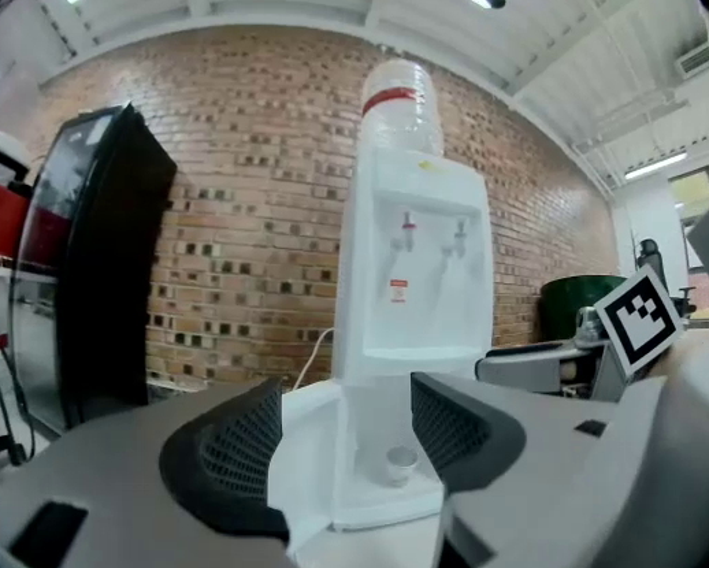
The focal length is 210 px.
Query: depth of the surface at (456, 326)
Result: 38.9 centimeters
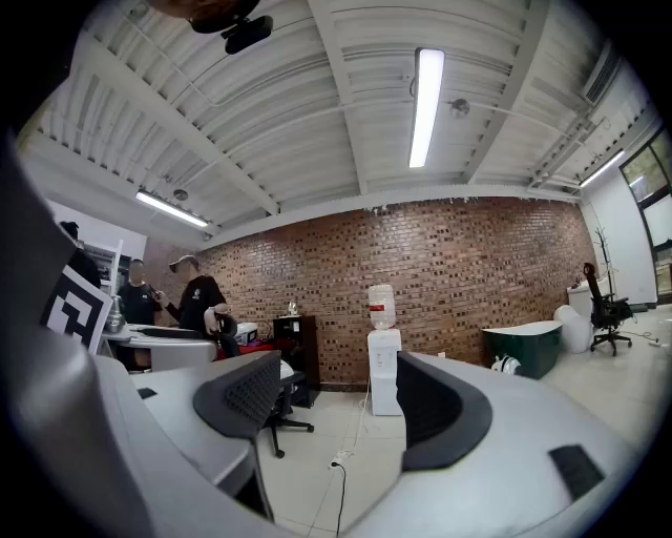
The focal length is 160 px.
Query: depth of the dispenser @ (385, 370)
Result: 130.1 centimeters
